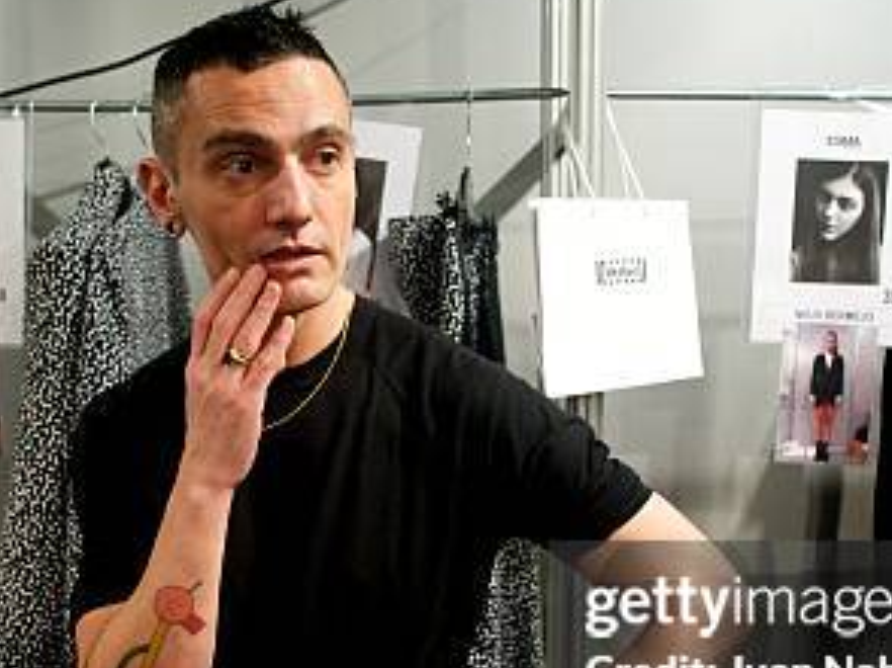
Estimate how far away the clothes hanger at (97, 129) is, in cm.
146.1
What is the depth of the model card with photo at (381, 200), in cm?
123.9
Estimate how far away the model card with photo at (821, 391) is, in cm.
123.5
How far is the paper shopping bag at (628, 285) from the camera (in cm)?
109.2
